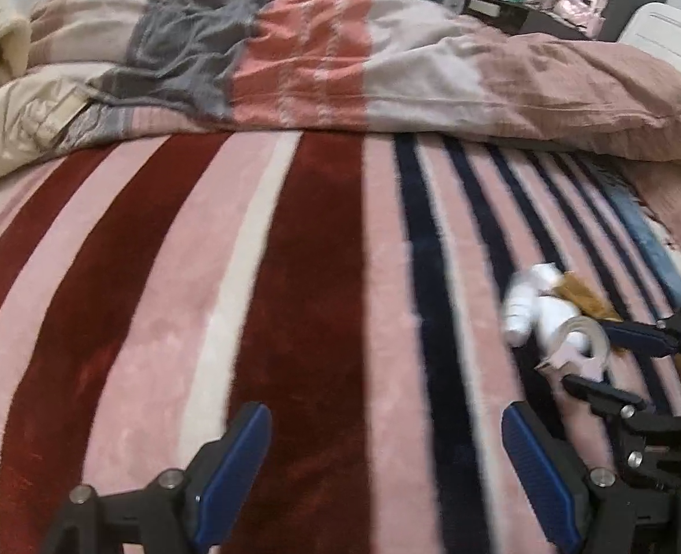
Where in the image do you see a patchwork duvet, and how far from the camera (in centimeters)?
[331, 52], 36.0 centimeters

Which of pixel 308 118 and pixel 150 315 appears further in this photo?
pixel 308 118

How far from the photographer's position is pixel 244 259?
0.24 meters

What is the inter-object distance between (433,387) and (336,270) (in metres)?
0.10

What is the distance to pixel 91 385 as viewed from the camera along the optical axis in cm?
15.9

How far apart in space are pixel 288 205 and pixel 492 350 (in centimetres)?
19.1

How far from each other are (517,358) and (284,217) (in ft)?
0.66

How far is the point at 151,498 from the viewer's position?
0.06 metres

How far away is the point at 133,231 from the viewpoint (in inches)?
9.46

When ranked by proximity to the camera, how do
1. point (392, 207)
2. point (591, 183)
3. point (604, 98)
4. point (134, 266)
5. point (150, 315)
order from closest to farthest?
1. point (150, 315)
2. point (134, 266)
3. point (392, 207)
4. point (604, 98)
5. point (591, 183)

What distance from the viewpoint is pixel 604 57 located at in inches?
14.92

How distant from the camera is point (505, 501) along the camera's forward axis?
0.478 feet

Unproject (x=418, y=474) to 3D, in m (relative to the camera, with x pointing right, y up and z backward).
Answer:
(0.037, -0.098, -0.154)

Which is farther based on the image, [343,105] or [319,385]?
[343,105]

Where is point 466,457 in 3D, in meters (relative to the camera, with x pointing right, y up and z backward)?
(0.066, -0.096, -0.163)

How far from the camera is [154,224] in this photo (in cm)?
24.8

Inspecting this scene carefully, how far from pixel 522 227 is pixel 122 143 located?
44.2 cm

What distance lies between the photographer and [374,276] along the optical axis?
0.24 metres
